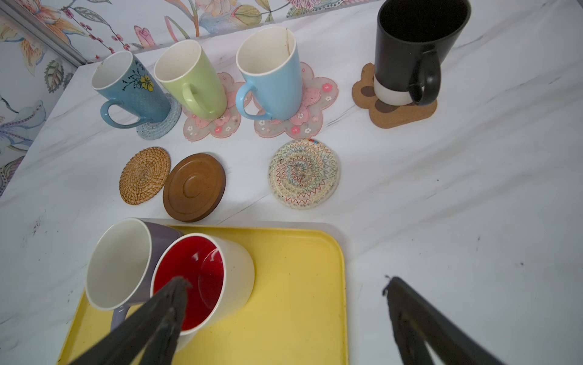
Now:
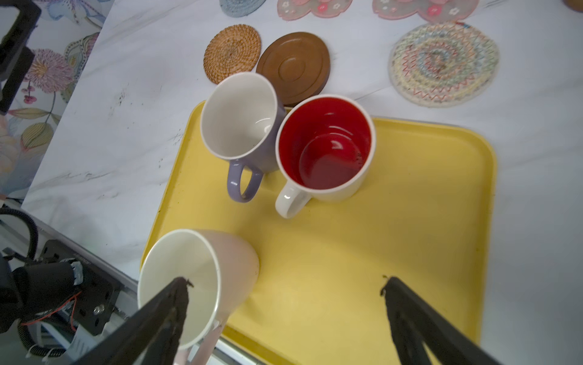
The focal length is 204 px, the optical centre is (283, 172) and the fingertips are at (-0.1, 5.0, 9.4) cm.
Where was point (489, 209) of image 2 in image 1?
[343, 302]
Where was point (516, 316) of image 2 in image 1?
out of view
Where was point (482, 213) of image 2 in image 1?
[341, 305]
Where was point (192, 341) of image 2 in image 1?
out of view
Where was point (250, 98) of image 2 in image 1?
[131, 242]
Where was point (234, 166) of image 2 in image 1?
[118, 313]
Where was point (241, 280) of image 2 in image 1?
out of view
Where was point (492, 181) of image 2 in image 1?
[343, 275]
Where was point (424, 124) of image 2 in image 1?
[293, 229]
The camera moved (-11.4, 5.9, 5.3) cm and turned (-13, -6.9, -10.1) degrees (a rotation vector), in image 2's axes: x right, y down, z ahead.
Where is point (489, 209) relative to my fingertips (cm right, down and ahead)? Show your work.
In image 1: (343, 302)
Lens distortion: small
Without the rotation = (343, 302) rotated by (13, 6.9, 10.1) degrees = (344, 257)
Shift in x = 344 - 489 = -145 px
Pixels from centre = 344 - 283 = 61 px
Depth = (focal length * move right - pixels from centre * move ahead) / shift = (204 * (-11.4) - 61 * 5.3) / (-145) = (-2325.6 - 323.3) / (-145) = -2648.9 / (-145) = 18.3 cm
Right of the camera = (x - centre x) * depth / focal length = (489 - 283) * 18.3 / 204 = 18.5 cm
Down from the camera = (y - centre y) * depth / focal length = (209 - 172) * 18.3 / 204 = 3.3 cm
Offset = (right, down, depth) - fingertips = (18.5, 3.3, 18.3) - (-0.1, 5.0, 9.4) = (18.6, -1.7, 8.9) cm
Is that point where the fingertips would close? no
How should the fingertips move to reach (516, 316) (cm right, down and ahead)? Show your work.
In image 1: out of view, so can't triangulate
Estimated depth: about 17.5 cm
Right of the camera: about 19.9 cm
Down from the camera: about 11.6 cm
Offset = (right, down, depth) - fingertips = (19.9, 11.6, 17.5) - (-0.1, 5.0, 9.4) = (20.0, 6.6, 8.1) cm
Is that point where the fingertips would close? no
